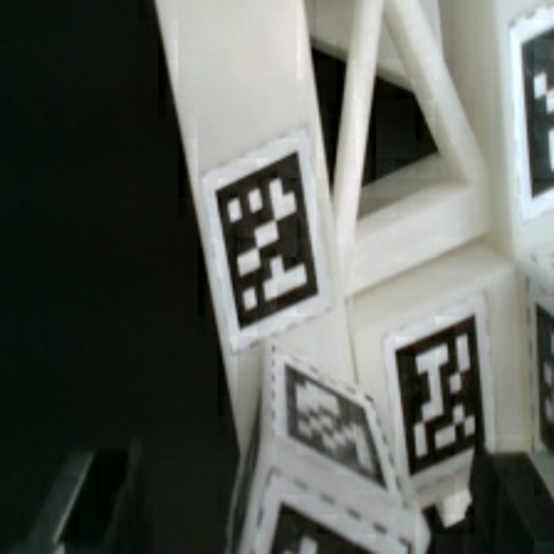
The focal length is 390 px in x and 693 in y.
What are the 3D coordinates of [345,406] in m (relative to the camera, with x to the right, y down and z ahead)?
(0.014, 0.017, 0.085)

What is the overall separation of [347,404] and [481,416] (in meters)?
0.038

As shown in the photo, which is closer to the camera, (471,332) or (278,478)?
(278,478)

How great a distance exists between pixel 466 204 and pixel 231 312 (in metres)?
0.059

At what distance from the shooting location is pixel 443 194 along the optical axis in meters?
0.096

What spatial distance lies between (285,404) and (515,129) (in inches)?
2.44

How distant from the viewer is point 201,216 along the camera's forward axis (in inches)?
3.46

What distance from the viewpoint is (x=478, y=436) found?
9.9 centimetres

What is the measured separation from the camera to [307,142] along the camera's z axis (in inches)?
3.40

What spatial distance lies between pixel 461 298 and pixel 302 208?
0.040 meters

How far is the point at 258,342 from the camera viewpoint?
0.304ft

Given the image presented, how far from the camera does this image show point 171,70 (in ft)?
0.275

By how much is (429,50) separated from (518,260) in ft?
0.114

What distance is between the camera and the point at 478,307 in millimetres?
94

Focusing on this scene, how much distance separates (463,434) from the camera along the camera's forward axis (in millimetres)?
99

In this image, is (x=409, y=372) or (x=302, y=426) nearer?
(x=302, y=426)

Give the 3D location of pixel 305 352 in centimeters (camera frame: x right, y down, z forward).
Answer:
(0.6, 1.1, 9.3)

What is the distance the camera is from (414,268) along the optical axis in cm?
9.8

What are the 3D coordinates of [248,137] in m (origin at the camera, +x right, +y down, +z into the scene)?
(-0.007, -0.017, 0.086)

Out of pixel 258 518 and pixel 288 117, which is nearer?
pixel 258 518
